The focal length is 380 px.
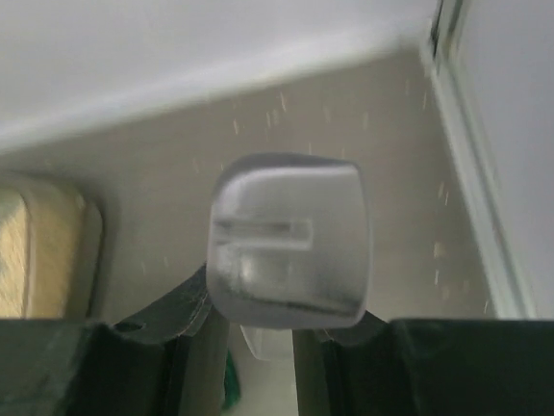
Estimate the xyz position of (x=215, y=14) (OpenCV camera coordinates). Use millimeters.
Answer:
(-75, -238, 462)

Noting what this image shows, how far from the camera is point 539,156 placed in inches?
13.56

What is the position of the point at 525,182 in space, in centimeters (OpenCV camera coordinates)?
(24.5, -2.5, 37.5)

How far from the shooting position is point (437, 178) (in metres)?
0.44

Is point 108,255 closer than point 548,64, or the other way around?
point 548,64

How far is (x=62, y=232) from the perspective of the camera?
1.453ft

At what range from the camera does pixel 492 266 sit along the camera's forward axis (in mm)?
405

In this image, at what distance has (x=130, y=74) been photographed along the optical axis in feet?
1.79

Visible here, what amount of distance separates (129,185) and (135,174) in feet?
0.06

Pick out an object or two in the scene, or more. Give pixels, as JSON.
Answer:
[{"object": "clear plastic scoop", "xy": [286, 243]}]

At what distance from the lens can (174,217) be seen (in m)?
0.51

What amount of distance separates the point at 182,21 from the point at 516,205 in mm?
440

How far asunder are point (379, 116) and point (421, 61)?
0.09m

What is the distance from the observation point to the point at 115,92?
58.4cm

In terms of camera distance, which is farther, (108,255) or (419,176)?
(108,255)

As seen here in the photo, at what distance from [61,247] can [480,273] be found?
47.7 centimetres

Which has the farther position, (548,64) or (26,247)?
(26,247)

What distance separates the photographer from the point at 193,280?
108 mm
